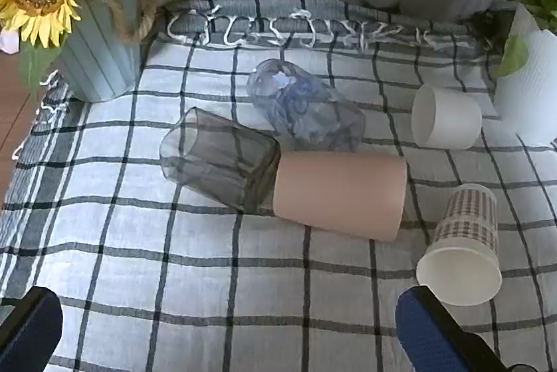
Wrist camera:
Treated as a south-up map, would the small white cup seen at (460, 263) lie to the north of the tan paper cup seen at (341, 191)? yes
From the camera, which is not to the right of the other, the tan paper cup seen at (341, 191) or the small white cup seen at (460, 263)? the tan paper cup
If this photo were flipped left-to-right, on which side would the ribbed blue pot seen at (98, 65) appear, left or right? right
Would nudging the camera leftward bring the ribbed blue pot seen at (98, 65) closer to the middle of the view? yes
